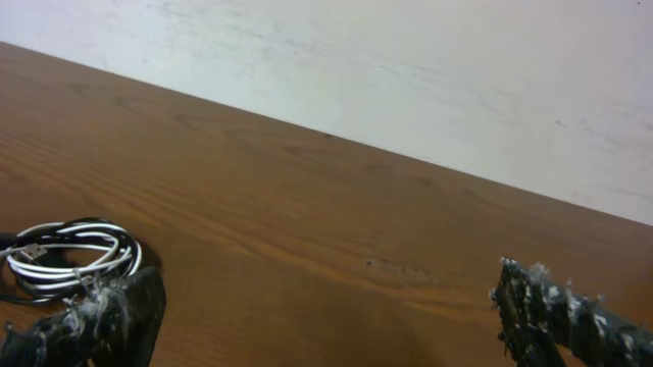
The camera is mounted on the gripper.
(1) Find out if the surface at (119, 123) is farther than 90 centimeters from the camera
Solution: No.
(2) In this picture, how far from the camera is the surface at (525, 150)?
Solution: Approx. 56.4 centimeters.
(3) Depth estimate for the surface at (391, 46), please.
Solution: Approx. 52.8 centimeters.
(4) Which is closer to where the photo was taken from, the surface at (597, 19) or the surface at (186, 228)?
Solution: The surface at (186, 228).
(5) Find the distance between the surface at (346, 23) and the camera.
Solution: Approx. 52.6 centimeters.
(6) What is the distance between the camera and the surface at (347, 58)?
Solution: Approx. 55.0 centimeters.
